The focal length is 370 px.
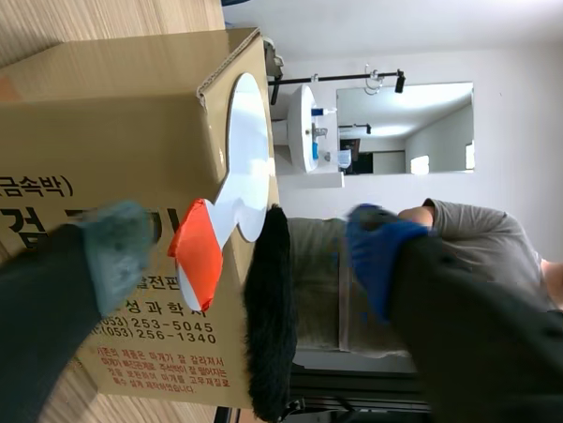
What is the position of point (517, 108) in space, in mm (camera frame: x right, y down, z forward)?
(1451, -634, 2210)

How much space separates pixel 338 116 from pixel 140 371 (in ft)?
8.210

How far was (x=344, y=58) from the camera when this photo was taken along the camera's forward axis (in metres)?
2.368

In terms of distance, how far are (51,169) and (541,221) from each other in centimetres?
271.0

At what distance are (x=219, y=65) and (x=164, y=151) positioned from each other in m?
0.037

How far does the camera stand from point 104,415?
0.224 metres

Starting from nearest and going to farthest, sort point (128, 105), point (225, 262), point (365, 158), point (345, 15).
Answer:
1. point (128, 105)
2. point (225, 262)
3. point (345, 15)
4. point (365, 158)

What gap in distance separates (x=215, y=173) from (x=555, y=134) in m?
2.701

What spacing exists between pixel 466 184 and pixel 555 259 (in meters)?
0.704

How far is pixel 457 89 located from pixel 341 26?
89.5 cm

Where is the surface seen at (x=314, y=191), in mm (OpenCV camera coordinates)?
(223, -134, 2498)

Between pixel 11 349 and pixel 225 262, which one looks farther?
pixel 225 262

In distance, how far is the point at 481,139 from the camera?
2.270 meters

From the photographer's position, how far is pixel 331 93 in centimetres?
244.1

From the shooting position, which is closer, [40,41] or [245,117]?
[245,117]

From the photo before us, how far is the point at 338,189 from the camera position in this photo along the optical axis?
247.6 centimetres

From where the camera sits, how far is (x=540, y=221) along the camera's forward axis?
2.241 meters

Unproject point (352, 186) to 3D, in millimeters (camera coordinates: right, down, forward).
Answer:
(477, -170, 2459)

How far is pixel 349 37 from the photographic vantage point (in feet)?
6.817

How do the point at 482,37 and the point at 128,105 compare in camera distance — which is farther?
the point at 482,37

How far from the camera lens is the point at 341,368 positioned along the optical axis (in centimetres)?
87.6

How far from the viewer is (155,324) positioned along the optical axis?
0.165 m

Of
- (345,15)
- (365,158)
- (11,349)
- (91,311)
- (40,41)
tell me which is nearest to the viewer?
(11,349)
